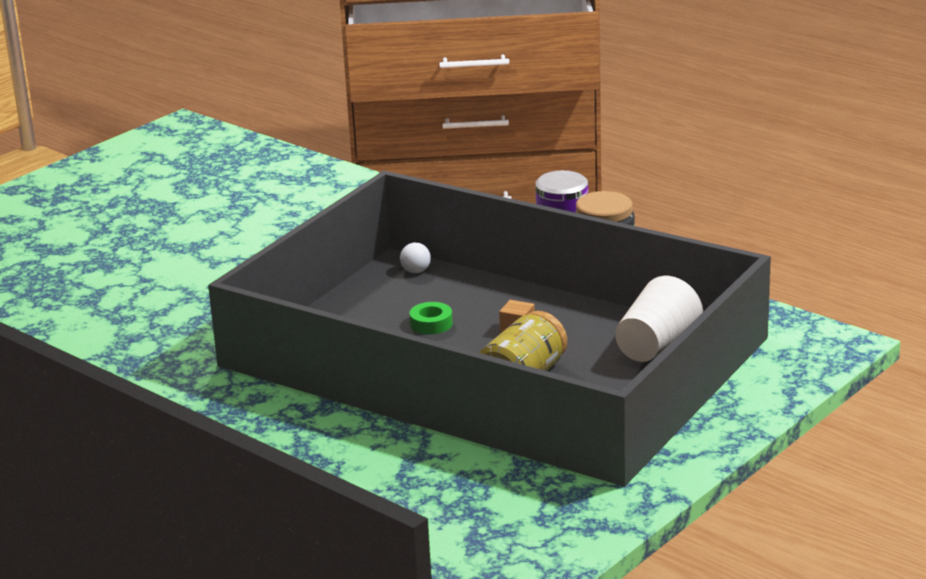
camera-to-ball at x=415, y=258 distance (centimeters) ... 271
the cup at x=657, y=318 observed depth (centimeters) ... 244
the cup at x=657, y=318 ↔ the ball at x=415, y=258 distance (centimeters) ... 42
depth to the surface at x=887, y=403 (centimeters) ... 367
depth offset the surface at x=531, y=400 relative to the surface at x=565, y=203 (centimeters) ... -46
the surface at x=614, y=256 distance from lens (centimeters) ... 260
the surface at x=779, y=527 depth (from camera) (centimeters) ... 332
